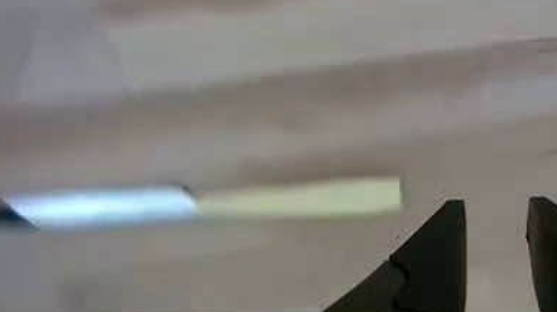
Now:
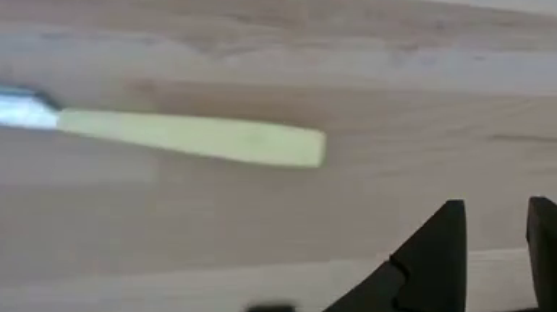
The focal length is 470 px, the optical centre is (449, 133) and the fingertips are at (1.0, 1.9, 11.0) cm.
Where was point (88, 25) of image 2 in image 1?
[206, 129]
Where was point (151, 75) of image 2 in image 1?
[255, 158]
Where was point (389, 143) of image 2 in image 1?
[456, 176]
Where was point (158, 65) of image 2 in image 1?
[259, 148]
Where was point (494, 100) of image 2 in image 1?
[542, 119]
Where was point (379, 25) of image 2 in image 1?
[429, 77]
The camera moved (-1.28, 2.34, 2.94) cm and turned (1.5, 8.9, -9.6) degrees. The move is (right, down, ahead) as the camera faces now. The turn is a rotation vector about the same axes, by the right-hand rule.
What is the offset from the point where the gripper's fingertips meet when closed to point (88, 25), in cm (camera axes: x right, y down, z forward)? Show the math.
Match in image 1: (206, 129)
Lens distortion: small
Without the rotation = (206, 129) rotated by (-1.5, -8.9, 9.6) degrees = (109, 90)
Disparity in y = 90 − 25 = 65 px
Pixels from centre = 90 − 133 = -43 px
Depth = (focal length × move down − pixels from centre × move ahead) ÷ disparity = (470 × 2.34 − (-43) × 2.94) ÷ 65 = (1099.8 − (-126.42)) ÷ 65 = 1226.22 ÷ 65 = 18.9 cm
Right of the camera ≈ -14.7 cm
Down from the camera ≈ -4.4 cm
From the fingertips = (right, down, depth) − fingertips = (-14.7, -4.4, 18.9) − (1.0, 1.9, 11.0) = (-15.7, -6.3, 7.9) cm
If I closed now, would that point be between the fingertips? no
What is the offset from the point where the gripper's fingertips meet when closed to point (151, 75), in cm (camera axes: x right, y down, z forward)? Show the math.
Match in image 1: (255, 158)
Lens distortion: small
Without the rotation = (255, 158) rotated by (-1.5, -8.9, 9.6) degrees = (160, 131)
Disparity in y = 131 − 75 = 56 px
Pixels from centre = 131 − 133 = -2 px
Depth = (focal length × move down − pixels from centre × move ahead) ÷ disparity = (470 × 2.34 − (-2) × 2.94) ÷ 56 = (1099.8 − (-5.88)) ÷ 56 = 1105.68 ÷ 56 = 19.7 cm
Right of the camera ≈ -12.6 cm
Down from the camera ≈ -2.5 cm
From the fingertips = (right, down, depth) − fingertips = (-12.6, -2.5, 19.7) − (1.0, 1.9, 11.0) = (-13.6, -4.4, 8.7) cm
If I closed now, would that point be between the fingertips? no
